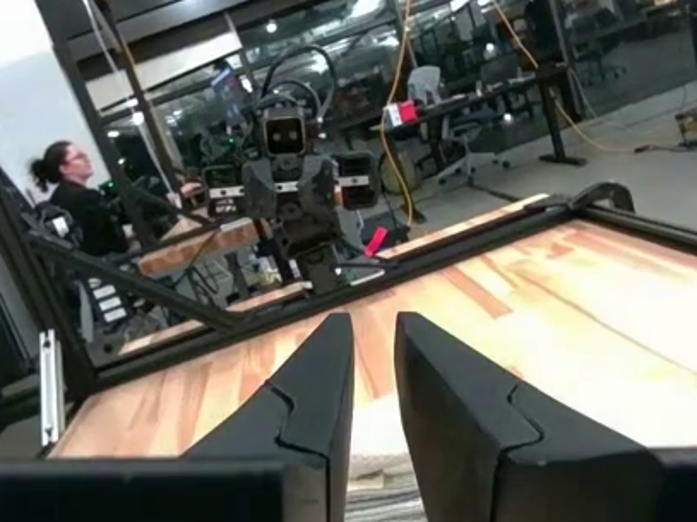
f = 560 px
Would you say pixel [519, 160] or pixel [225, 77] is farther from the camera? Return JSON.
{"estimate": "pixel [519, 160]"}
Would you say pixel [526, 35] or pixel [276, 363] is farther from the camera? Return JSON.
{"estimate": "pixel [526, 35]"}
Would you say pixel [413, 519] or pixel [492, 69] is farther from the camera? Return JSON.
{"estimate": "pixel [492, 69]"}
Range to pixel [137, 206]? [feet] Return JSON.
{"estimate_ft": 6.7}
Distance from pixel [225, 77] to pixel [276, 363]? [feet] Return JSON.
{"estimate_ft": 13.1}
